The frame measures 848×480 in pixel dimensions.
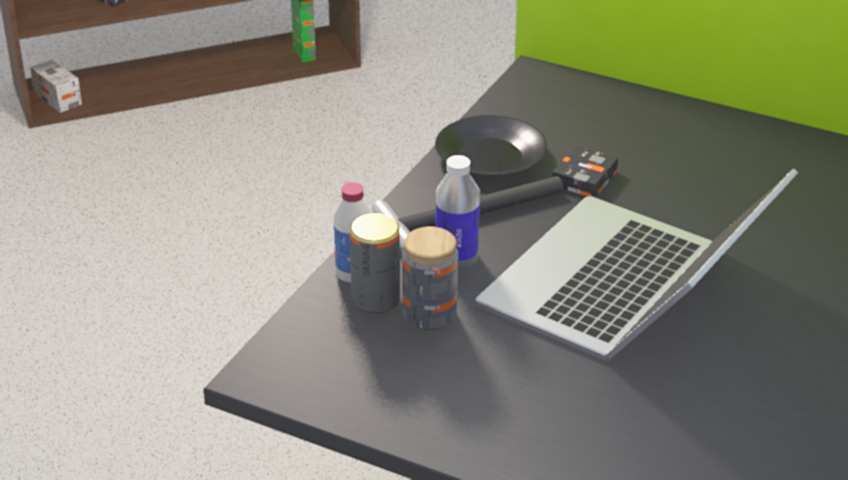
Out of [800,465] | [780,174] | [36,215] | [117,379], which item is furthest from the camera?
[36,215]

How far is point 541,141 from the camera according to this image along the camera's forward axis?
2.45 meters

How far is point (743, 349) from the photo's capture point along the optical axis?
2078mm

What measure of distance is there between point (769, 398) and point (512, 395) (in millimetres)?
321

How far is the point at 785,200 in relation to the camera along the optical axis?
7.740 ft

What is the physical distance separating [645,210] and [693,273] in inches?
14.82

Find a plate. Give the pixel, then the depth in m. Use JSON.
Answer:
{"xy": [492, 144], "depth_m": 2.476}

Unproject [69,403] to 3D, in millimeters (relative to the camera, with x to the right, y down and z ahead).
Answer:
(-705, 325, 3184)

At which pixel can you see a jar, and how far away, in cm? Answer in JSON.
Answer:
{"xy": [429, 278], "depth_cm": 205.2}

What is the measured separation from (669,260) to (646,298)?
0.09 m

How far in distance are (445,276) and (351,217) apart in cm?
16.6

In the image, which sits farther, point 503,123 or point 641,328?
point 503,123

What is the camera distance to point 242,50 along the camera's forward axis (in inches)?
170.73

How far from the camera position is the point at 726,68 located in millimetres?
2547

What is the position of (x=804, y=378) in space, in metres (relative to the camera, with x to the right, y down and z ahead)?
(0.483, 0.176, 2.032)

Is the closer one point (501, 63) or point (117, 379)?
point (117, 379)

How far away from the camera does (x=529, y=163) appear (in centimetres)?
240.8

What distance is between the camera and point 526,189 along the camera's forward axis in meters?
2.34

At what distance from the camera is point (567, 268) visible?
2201mm
